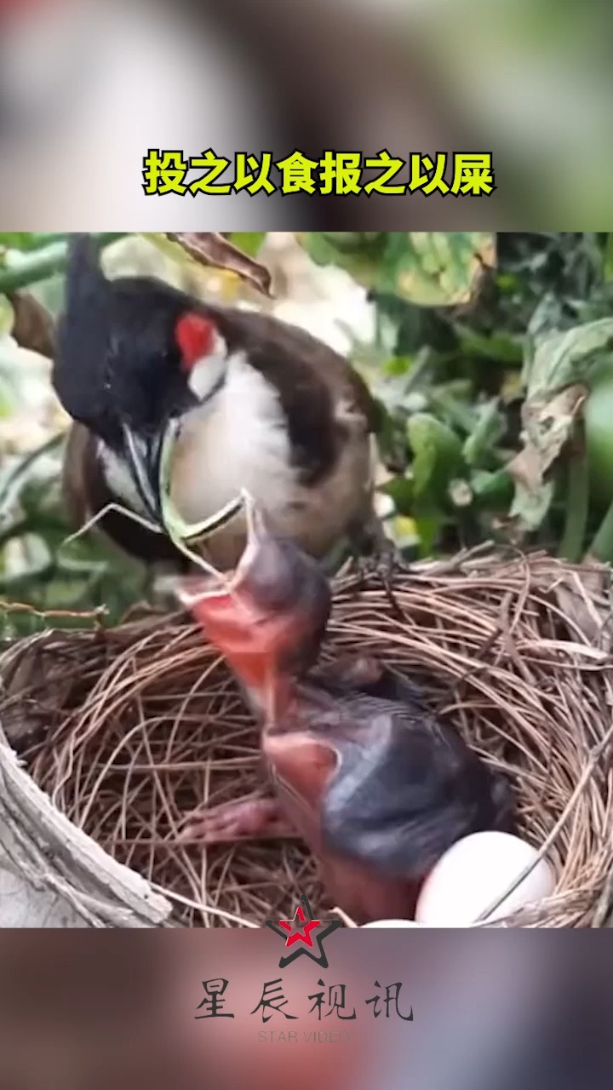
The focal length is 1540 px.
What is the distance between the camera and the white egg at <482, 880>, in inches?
9.7 inches from the camera.
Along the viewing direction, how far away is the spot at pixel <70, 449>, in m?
Its depth is about 0.253 meters.
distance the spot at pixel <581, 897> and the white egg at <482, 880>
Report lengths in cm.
~1.7 centimeters
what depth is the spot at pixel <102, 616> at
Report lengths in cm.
About 25.5 centimeters.
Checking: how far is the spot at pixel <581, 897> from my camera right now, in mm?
It's roughly 248 millimeters from the lens.
